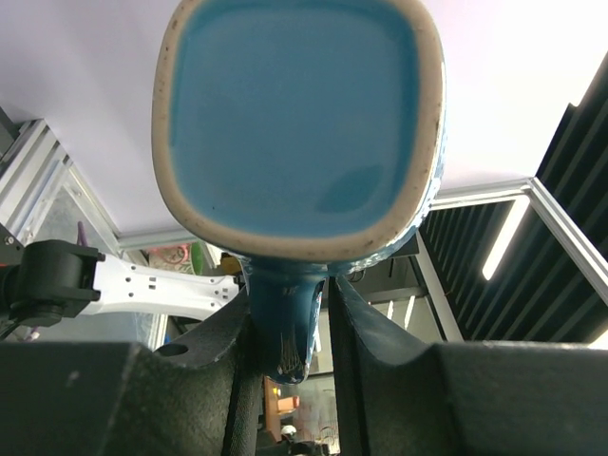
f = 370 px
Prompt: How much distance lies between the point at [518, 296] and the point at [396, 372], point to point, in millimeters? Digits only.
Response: 3577

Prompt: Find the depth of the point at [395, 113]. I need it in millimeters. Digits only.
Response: 75

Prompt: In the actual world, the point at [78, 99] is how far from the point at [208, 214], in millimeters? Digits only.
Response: 634

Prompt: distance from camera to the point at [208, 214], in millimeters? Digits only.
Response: 78

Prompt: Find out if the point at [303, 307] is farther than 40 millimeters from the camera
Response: yes

